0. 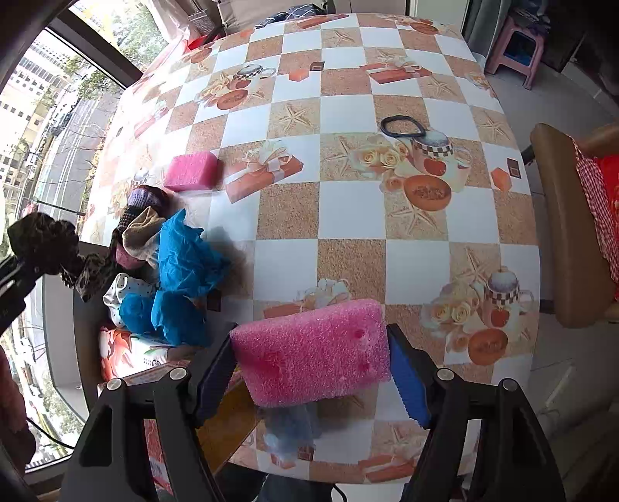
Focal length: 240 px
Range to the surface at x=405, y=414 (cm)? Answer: 20.0 cm.
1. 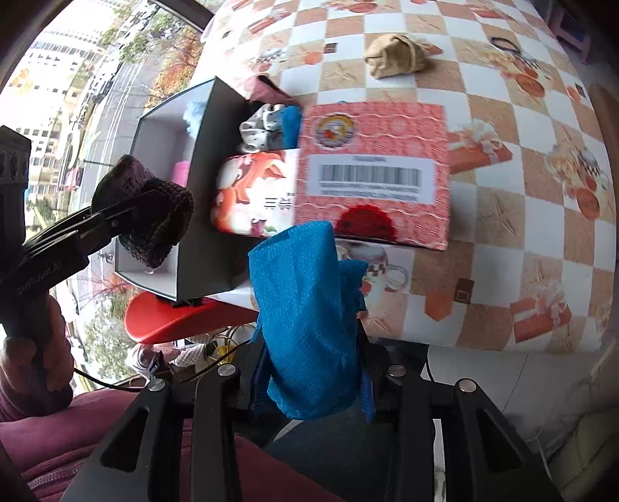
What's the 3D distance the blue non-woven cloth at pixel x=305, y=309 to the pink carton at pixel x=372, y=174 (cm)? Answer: 7.0 cm.
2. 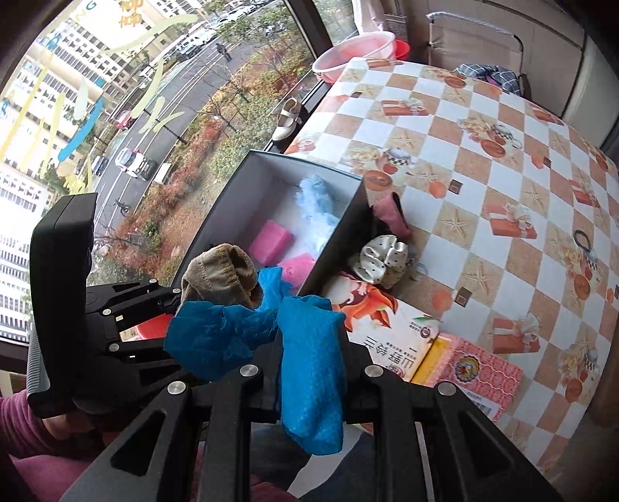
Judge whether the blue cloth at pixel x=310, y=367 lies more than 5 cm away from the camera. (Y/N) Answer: Y.
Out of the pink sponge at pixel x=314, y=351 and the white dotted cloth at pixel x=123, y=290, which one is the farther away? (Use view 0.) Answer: The white dotted cloth.
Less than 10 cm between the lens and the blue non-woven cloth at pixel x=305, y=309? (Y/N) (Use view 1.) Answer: Y.
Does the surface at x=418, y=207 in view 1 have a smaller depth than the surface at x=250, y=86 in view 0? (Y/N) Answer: Y.
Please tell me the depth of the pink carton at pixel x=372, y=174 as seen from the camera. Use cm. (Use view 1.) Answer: 10.3 cm.
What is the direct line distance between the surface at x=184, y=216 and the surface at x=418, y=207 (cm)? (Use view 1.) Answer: 14.3 cm.
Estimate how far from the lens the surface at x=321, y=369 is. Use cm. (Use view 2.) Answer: 7.3 cm.
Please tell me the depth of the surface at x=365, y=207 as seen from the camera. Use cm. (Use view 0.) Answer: 22.9 cm.
